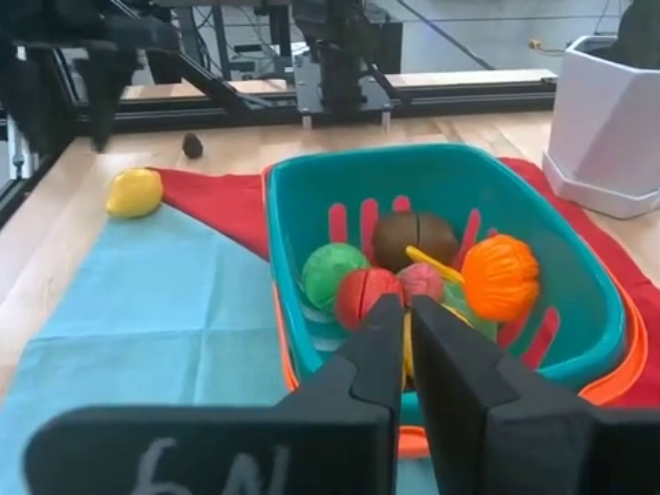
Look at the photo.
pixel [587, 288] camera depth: 0.216 m
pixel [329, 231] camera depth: 0.364 m
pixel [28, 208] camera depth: 0.467 m
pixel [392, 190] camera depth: 0.358 m
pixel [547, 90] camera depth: 0.652 m
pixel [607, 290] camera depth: 0.203 m
